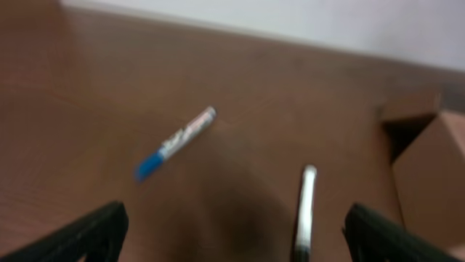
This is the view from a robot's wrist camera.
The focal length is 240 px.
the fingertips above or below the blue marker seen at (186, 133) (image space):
below
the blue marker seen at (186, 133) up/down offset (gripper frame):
7.0 centimetres down
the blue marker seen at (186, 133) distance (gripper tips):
23.3 centimetres
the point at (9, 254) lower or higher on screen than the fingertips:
lower
